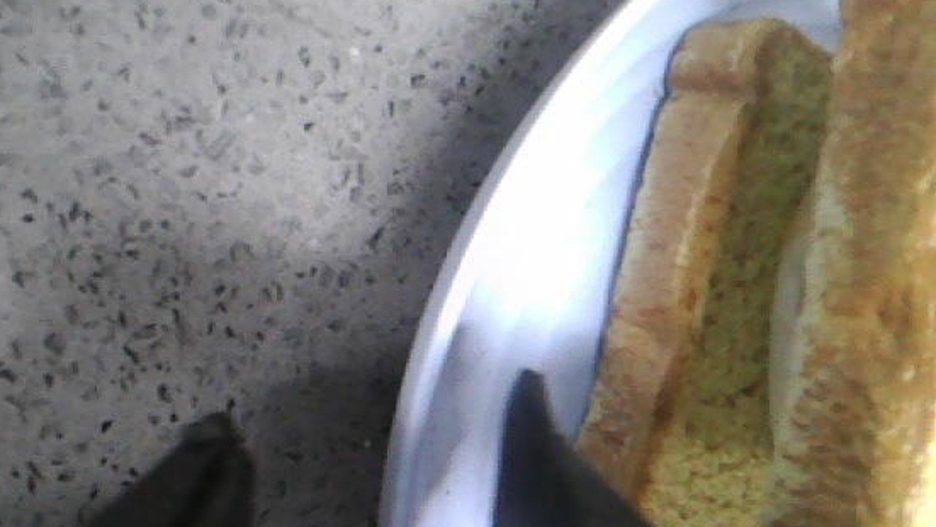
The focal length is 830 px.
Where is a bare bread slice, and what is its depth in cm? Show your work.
Pixel: (676, 425)
Edges: (619, 277), (770, 306)
Size in pixels = √((770 - 619)² + (306 - 277)²) = 154 px
True size ≈ 2.6 cm
Depth = focal length · true size / size in pixels = 830 · 2.6 / 154 = 14.0 cm
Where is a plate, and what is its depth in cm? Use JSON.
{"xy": [518, 301], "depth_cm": 14.6}
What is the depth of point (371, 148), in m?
0.141
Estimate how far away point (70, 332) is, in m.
0.124
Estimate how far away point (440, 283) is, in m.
0.117
